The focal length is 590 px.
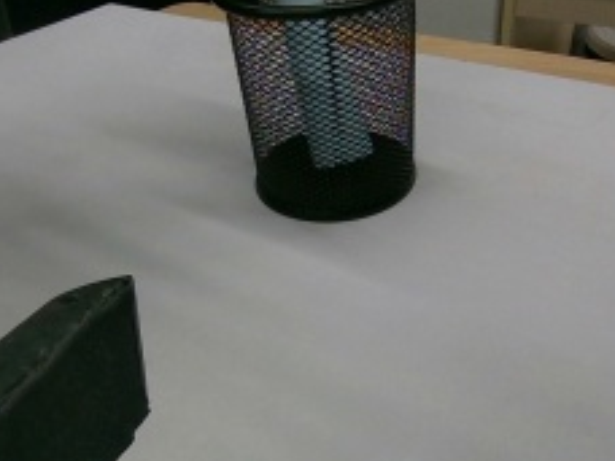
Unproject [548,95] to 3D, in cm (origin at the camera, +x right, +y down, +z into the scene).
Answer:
(15.3, -8.5, 36.5)

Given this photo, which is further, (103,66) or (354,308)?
(103,66)

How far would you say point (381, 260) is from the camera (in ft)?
0.828

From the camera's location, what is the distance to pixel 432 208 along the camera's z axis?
0.917ft

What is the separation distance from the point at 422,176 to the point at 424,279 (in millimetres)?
82

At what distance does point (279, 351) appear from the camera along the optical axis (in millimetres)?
215

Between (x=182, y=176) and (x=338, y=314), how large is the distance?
0.470 feet

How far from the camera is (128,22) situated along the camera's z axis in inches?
22.93

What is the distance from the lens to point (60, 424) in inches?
2.85

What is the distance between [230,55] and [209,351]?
12.63 inches

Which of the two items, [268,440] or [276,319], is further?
[276,319]

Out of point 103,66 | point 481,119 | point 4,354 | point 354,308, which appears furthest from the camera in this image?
point 103,66

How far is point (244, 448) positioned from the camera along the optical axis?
18.4 centimetres

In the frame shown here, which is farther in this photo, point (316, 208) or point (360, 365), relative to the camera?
point (316, 208)

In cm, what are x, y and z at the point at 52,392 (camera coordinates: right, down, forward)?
(-3.0, 2.0, 7.1)

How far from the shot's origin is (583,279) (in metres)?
0.229

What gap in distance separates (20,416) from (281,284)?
183 mm

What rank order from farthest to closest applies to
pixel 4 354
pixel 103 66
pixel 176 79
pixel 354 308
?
pixel 103 66
pixel 176 79
pixel 354 308
pixel 4 354

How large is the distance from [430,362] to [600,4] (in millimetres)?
1378

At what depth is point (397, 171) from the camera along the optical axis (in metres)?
0.279

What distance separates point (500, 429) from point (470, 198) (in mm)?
133

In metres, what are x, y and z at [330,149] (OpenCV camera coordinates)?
(0.011, -0.035, 0.261)

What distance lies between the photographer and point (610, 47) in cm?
175.4
